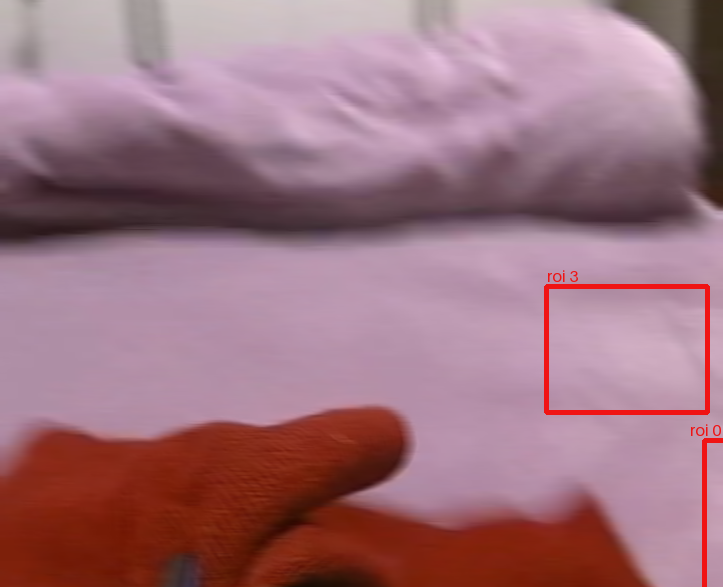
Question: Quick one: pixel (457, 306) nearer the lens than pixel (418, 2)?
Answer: Yes

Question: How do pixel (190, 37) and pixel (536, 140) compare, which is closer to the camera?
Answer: Pixel (536, 140)

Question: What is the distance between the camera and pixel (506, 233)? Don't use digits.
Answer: Sixty-seven centimetres

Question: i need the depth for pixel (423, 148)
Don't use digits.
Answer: Sixty-eight centimetres

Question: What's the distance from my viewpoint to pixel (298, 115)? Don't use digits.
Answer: Sixty-eight centimetres

